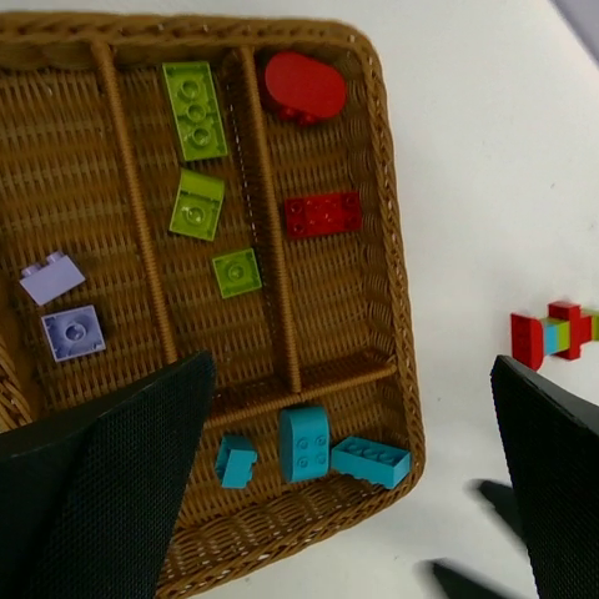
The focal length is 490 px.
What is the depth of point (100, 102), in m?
0.33
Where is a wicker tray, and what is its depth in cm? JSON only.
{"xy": [76, 162], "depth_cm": 33.4}
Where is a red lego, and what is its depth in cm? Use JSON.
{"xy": [331, 212], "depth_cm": 40.5}
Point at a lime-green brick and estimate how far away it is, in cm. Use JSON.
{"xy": [237, 268], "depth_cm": 37.6}
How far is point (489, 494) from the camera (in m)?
0.29
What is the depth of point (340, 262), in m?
0.44
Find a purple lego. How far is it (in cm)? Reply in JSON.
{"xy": [74, 331], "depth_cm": 33.0}
